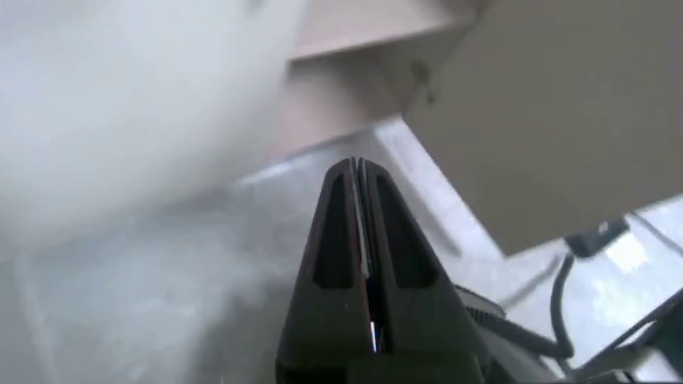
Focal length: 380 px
What's the camera depth reading for the spot at pixel (589, 304)? Measure in mm.
1015 mm
Is the distance from the camera to the opened door at (564, 105) smaller than the distance from the camera to the spot at pixel (290, 146)?
yes
Distance of the spot at pixel (124, 321) from the lens? Measure in mm.
643 mm
Compare the depth of the spot at pixel (200, 236) and the spot at pixel (383, 84). Which is farther?
the spot at pixel (383, 84)
What's the length of the vector from the spot at pixel (589, 304) to the opened door at (564, 105)? Measure in mm.
671 mm
Estimate the true distance between the spot at pixel (290, 146) and the spot at pixel (650, 124). Measure in mm.
566 mm
